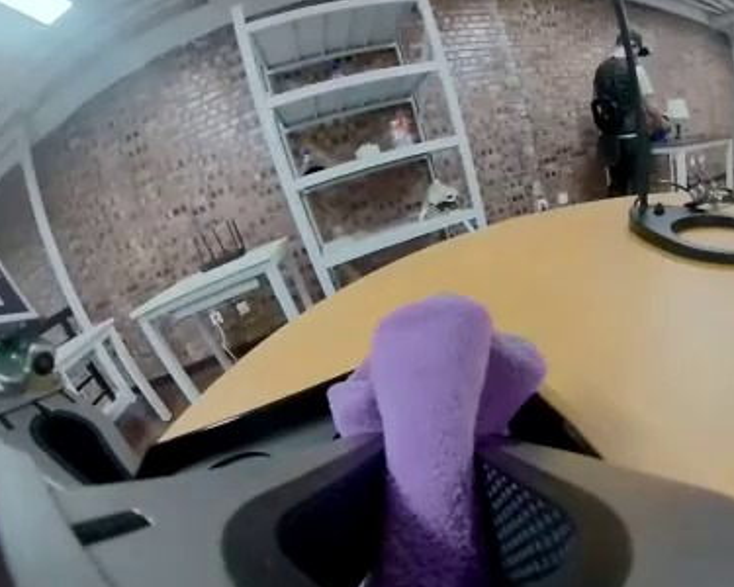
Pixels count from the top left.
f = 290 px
Compute the depth of point (458,445) in camera coordinates.
=> approximately 8.6 cm
Tell me if point (451,69) is nearer to the camera than 400 cm. Reply YES or NO.
=> YES
Distance of point (541,276) from camera < 50 cm? Reply YES or NO.
=> YES
Guess how far point (603,298) is from the lens.
=> approximately 19.2 cm
Is it the case that point (412,229) is closer to the camera than point (631,235)? Reply YES or NO.
=> NO
Compute the depth of point (594,51) in camera coordinates.
=> approximately 174.9 cm
Measure point (541,276) to point (451,69), straight line.
=> approximately 235.9 cm
